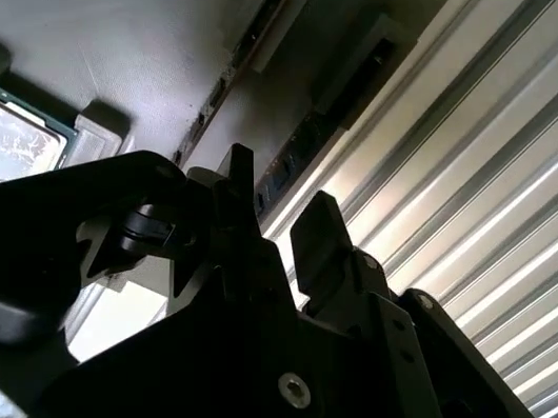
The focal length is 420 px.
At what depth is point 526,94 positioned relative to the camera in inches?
6.69

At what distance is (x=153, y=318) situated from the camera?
0.729 feet

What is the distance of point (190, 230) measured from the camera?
106 millimetres

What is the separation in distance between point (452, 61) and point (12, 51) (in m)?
0.162

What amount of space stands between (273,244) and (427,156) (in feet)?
0.362

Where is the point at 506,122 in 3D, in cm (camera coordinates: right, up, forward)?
(9.5, 3.6, 17.6)

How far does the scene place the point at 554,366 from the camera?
0.263 metres

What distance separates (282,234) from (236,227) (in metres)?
0.096

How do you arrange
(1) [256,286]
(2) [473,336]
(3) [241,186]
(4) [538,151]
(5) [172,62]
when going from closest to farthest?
(1) [256,286] → (3) [241,186] → (5) [172,62] → (4) [538,151] → (2) [473,336]

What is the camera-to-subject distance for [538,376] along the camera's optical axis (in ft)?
0.877

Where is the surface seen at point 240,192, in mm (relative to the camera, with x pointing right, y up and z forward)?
(-11, 5, 119)

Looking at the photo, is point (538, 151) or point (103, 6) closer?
point (103, 6)

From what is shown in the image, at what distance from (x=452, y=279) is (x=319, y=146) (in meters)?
0.121

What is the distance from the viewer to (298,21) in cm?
14.3

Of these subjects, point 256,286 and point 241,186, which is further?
point 241,186

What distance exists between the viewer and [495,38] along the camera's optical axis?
0.158m

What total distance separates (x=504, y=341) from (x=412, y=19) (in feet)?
0.642

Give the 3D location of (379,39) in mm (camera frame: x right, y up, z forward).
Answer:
(31, 52, 128)

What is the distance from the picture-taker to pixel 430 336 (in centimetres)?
10.3

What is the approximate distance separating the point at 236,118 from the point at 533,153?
0.426ft

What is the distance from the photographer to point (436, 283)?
22.0cm

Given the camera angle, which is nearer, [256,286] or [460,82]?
[256,286]

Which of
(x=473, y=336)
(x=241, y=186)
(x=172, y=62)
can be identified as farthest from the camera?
(x=473, y=336)
